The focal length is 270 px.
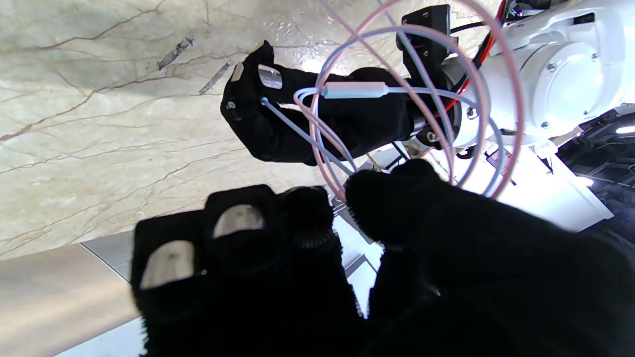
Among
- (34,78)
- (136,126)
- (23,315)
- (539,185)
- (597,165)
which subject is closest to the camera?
(34,78)

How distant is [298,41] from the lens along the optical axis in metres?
0.321

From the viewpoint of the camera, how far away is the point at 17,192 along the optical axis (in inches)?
10.40

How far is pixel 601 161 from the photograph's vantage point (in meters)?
3.953

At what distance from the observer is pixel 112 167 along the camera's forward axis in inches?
12.30

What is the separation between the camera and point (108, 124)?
0.263 meters

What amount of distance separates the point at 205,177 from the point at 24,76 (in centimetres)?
27.0

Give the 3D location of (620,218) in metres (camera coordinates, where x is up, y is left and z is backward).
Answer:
(-0.530, -3.985, -3.472)

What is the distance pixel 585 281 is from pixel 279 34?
1.040 ft

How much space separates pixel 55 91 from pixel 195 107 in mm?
121

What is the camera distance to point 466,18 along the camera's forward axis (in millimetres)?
498

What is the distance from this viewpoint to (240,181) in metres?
0.538

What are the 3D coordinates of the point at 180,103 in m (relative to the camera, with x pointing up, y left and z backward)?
(0.082, 0.149, -0.294)

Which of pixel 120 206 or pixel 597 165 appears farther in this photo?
pixel 597 165

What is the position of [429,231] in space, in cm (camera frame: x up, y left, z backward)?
(-1.3, -2.8, -6.8)

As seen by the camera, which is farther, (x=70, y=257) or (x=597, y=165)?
(x=597, y=165)

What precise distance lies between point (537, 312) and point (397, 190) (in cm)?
4.2

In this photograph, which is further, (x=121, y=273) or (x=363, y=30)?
(x=121, y=273)

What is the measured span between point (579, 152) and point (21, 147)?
576.2 centimetres

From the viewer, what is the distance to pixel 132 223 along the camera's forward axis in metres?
0.434

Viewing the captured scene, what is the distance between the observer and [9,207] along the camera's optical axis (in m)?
0.272

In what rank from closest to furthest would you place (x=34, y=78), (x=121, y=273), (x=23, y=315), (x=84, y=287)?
1. (x=34, y=78)
2. (x=23, y=315)
3. (x=84, y=287)
4. (x=121, y=273)

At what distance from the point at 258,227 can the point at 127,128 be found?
287 millimetres
